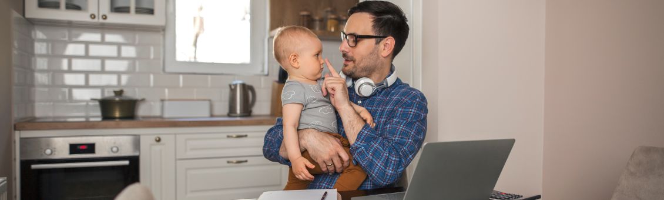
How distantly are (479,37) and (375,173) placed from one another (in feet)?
3.06

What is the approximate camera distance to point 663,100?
2.03 m

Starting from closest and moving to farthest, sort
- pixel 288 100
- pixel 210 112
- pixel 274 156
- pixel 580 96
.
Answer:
pixel 288 100
pixel 274 156
pixel 580 96
pixel 210 112

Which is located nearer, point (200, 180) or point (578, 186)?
point (578, 186)

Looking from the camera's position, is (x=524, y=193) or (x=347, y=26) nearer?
(x=347, y=26)

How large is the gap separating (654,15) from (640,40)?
0.36ft

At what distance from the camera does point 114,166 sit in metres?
2.85

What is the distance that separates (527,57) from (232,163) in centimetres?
183

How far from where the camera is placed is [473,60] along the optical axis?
2164mm

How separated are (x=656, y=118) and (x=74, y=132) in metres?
2.86

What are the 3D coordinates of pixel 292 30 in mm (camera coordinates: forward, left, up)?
(1657, 129, 230)

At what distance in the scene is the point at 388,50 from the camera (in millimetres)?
1832

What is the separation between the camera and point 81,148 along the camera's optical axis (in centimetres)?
279

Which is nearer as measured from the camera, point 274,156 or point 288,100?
point 288,100

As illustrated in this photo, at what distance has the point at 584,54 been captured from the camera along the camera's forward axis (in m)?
2.22

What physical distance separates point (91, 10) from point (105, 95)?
0.61 metres

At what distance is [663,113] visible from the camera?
2037 millimetres

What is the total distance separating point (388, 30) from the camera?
1.81m

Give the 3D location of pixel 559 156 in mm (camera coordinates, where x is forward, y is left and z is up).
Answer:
(2330, -1057, -261)

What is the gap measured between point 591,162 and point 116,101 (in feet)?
8.75

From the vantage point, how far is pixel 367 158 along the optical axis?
1.56 metres

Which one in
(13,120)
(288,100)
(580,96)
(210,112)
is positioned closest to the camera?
(288,100)

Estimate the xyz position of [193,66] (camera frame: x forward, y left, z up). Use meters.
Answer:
(3.62, 1.00, 0.24)
